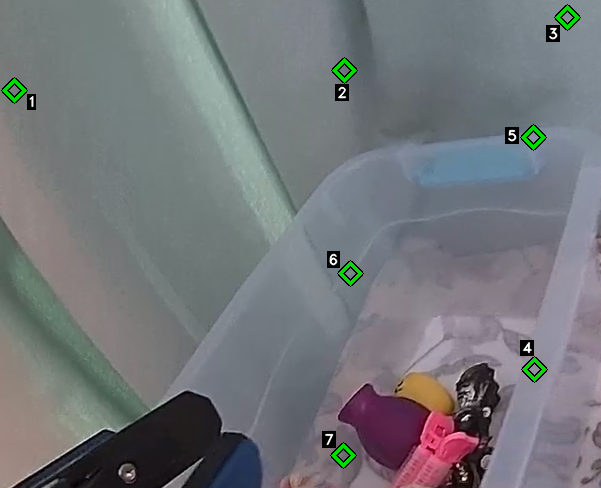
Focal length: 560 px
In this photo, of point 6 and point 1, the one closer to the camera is point 1.
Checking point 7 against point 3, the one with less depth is point 3.
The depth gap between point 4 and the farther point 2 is 22.8 cm.
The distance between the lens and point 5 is 33.7 cm.
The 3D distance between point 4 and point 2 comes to 30.1 cm.
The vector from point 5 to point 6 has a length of 17.3 cm.
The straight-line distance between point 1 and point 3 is 35.4 cm.
